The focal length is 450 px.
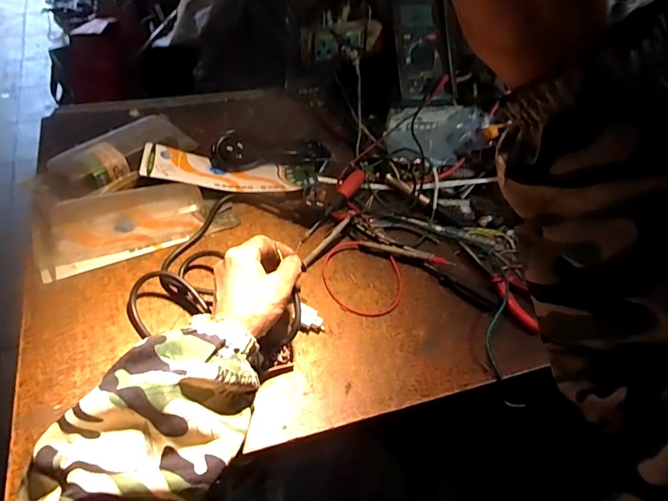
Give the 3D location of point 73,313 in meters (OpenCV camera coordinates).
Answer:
(-0.291, 0.070, 0.478)

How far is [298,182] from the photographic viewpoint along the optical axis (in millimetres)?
645

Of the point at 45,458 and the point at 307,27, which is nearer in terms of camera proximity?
the point at 45,458

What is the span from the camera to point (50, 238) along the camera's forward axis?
1.726ft

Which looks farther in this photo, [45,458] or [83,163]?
[83,163]

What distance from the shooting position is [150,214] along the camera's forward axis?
57.5cm

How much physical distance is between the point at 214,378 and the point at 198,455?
6.1 cm

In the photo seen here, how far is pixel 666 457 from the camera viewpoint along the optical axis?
252 mm

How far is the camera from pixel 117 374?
377mm

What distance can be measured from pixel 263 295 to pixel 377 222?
0.843 feet

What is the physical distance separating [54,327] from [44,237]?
0.425 feet

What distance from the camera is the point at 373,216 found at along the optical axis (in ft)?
2.085

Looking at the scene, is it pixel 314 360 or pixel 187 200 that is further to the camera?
pixel 187 200

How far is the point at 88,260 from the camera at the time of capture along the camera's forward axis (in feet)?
1.730

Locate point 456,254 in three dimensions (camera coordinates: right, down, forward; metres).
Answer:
(0.166, 0.006, 0.624)

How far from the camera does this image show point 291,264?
46.3cm

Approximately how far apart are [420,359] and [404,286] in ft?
0.329

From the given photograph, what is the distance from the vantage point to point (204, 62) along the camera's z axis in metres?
1.720

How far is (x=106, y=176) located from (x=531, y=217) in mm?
562

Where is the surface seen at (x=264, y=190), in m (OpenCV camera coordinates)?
(-0.099, -0.085, 0.629)

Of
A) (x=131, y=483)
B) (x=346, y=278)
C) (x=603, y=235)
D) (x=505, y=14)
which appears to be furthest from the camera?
(x=346, y=278)

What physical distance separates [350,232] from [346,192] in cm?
6.4

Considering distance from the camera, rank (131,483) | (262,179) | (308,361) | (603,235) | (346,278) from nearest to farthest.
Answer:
(603,235)
(131,483)
(308,361)
(346,278)
(262,179)
